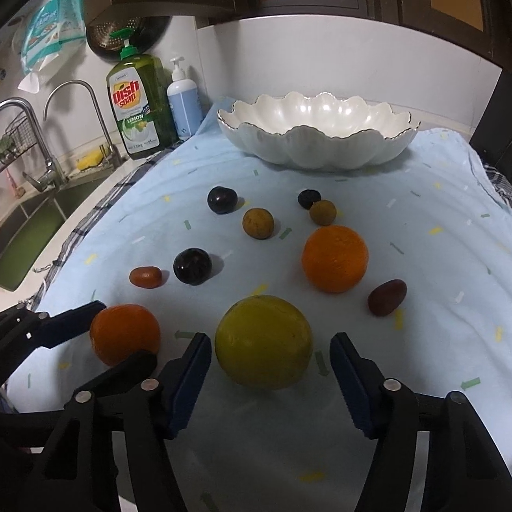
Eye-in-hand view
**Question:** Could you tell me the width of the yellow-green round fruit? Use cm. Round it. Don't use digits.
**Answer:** Five centimetres

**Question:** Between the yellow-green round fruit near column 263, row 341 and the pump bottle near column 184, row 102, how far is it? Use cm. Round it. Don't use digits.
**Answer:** Forty-six centimetres

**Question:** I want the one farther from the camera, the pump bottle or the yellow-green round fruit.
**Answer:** The pump bottle

